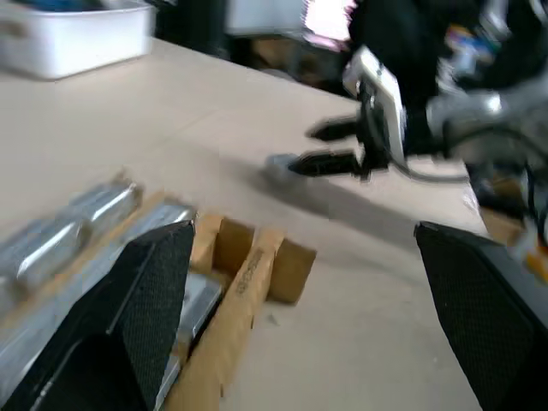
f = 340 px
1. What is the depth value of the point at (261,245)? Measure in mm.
233 millimetres.
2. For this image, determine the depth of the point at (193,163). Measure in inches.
14.8 inches.
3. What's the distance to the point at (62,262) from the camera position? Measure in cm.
18.2 centimetres.
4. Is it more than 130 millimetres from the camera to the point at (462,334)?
No.
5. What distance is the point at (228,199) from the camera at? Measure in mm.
333 millimetres.
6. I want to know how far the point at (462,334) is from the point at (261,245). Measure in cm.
16.5 centimetres.
